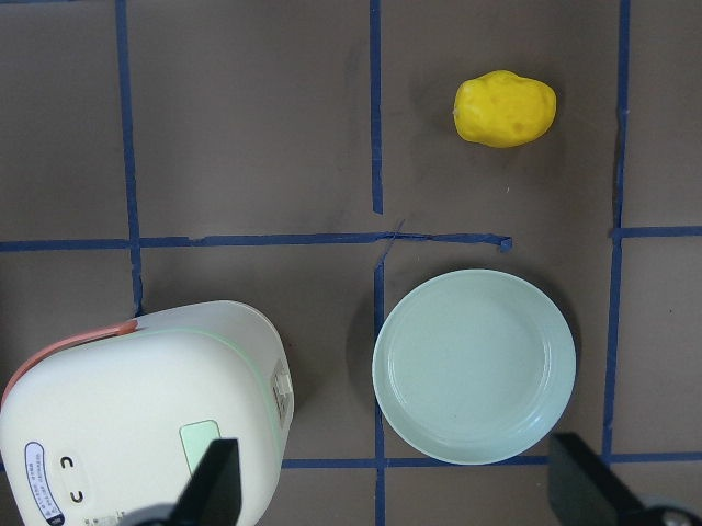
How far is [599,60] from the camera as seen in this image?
479 mm

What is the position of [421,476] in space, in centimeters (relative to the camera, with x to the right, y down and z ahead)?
(6.7, 22.8, 53.4)

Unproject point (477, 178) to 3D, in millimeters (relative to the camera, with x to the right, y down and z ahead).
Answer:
(117, -80, 495)

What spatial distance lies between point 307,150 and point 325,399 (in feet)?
0.832

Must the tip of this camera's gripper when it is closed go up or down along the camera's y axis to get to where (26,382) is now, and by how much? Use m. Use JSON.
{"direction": "down", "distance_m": 0.023}

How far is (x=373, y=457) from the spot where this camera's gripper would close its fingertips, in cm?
40.1

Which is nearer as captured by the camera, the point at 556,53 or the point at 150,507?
the point at 150,507

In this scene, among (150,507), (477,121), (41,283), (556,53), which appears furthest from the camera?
(41,283)

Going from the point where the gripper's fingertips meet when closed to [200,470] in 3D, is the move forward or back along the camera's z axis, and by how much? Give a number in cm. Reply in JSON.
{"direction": "back", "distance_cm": 3.4}

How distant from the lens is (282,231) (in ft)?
1.653

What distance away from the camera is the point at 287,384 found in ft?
1.462

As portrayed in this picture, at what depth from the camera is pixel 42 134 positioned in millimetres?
495

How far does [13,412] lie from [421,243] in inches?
14.06

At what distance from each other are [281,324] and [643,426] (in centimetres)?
39.0

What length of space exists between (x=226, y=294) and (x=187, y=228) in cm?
7.6

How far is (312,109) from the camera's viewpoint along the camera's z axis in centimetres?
48.8

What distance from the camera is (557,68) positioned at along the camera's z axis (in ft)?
1.577

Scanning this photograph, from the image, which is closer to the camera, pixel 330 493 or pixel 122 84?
pixel 122 84

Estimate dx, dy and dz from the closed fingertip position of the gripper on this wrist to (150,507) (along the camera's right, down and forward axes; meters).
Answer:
(-0.151, 0.108, 0.182)

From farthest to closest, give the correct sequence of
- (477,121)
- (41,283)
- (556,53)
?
(41,283) > (556,53) > (477,121)

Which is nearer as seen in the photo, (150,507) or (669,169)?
(150,507)

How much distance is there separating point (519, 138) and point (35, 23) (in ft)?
1.533

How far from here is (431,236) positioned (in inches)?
19.79

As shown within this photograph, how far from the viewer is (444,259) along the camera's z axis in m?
0.505

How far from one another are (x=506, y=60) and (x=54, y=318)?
1.703 feet

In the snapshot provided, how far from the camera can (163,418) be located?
0.333 meters

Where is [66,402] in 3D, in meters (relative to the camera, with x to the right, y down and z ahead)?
(-0.191, 0.094, 0.332)
